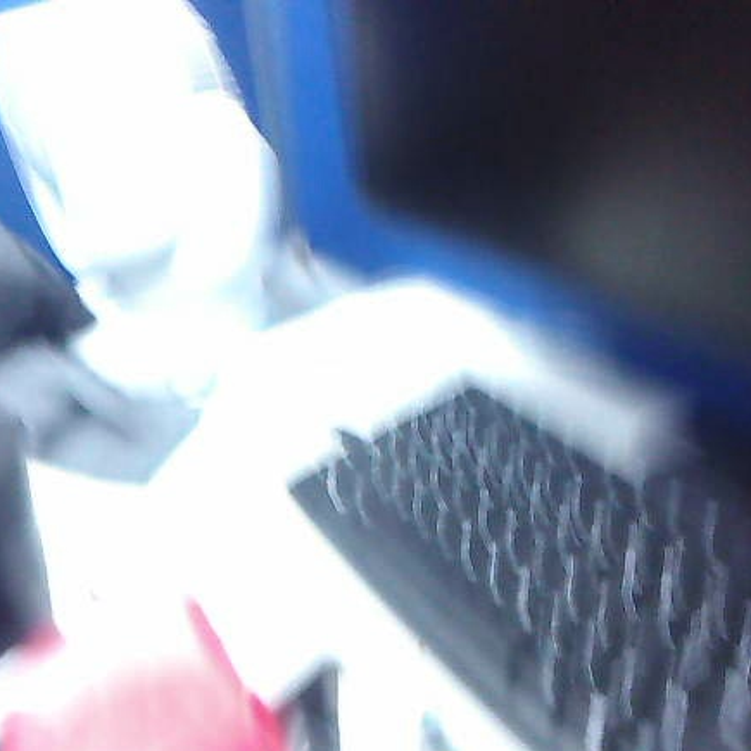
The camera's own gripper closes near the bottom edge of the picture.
Question: What is the depth value of the keyboard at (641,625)?
Answer: Looks like 334 mm.

Question: With respect to the gripper, is the keyboard located on the left or on the right?
Answer: Right, judging by the image.

